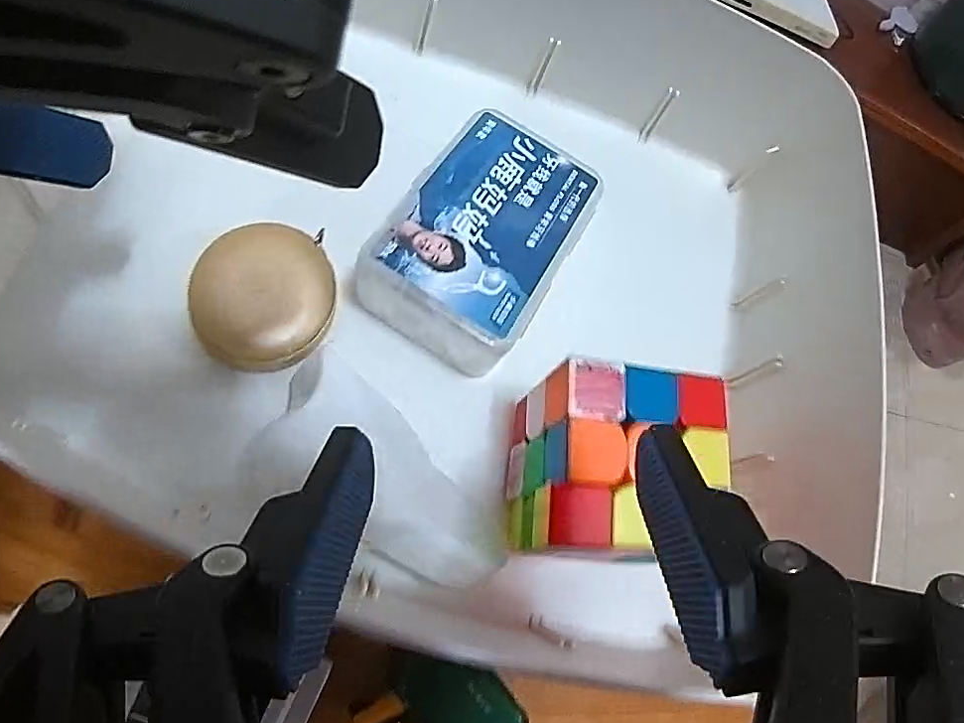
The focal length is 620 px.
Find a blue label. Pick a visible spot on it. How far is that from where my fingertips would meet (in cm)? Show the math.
Where the fingertips would meet: at (512, 451), depth ≈ 12.9 cm
Blue label: at (488, 218), depth ≈ 20.3 cm
Ahead = object depth − fingertip depth = 20.3 − 12.9 = 7.4 cm
Right of the fingertips ≈ -0.7 cm
Down from the fingertips ≈ -5.8 cm
Straight-line distance = √(ahead² + right² + down²) = √(7.4² + (-0.7)² + (-5.8)²) = 9.4 cm
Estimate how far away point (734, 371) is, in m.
0.236
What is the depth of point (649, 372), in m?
0.170
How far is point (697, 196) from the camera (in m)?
0.276
